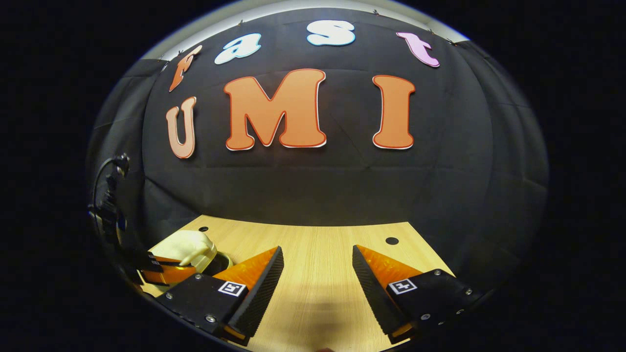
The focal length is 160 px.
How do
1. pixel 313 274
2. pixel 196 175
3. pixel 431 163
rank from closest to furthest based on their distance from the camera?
pixel 313 274
pixel 431 163
pixel 196 175

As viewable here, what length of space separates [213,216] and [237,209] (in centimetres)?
18.2

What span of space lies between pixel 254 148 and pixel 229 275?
1.589ft

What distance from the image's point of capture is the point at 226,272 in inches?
3.41

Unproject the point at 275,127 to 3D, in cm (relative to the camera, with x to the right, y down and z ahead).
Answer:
(-12.8, -19.2, 46.5)

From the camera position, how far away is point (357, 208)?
0.581 m

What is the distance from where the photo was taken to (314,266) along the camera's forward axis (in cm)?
41.3

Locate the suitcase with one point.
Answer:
(188, 246)

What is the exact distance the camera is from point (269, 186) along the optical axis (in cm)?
55.6

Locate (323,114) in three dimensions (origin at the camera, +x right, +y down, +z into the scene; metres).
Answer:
(0.026, -0.232, 0.447)

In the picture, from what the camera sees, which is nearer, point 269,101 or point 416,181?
point 269,101

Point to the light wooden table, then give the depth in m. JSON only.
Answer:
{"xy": [317, 234], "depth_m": 0.584}

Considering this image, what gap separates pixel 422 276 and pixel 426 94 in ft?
2.105

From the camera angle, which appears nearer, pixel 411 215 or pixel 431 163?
pixel 431 163

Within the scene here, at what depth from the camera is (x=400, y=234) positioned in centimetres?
53.7

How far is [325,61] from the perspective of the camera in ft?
1.250

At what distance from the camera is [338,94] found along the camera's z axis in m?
0.422

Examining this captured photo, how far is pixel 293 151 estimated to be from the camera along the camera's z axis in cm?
49.8

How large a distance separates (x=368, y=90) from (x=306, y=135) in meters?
0.270
